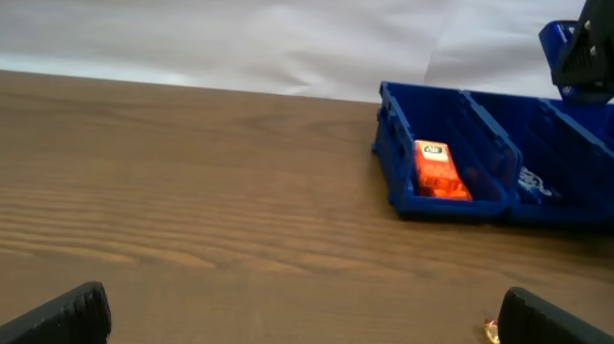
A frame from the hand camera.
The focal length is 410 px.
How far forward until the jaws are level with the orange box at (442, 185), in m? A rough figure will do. 0.28 meters from the fingertips.
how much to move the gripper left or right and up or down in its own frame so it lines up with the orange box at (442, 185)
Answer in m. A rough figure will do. It's 0.12 meters to the right and 0.12 meters down in the gripper's frame.
